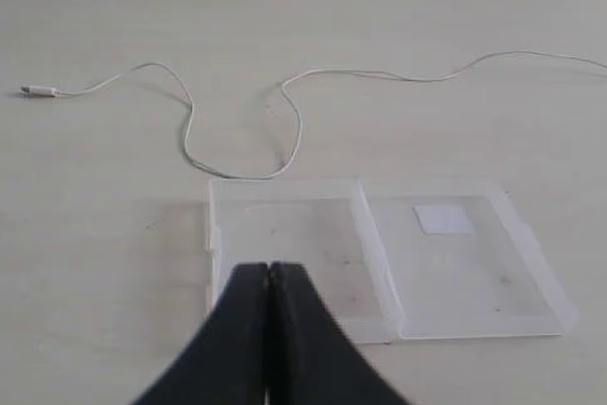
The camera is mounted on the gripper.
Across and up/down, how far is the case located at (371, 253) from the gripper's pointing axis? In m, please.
Right 0.059 meters; down 0.117 meters.
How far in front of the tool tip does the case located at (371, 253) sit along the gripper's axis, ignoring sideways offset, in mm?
Approx. 218 millimeters.
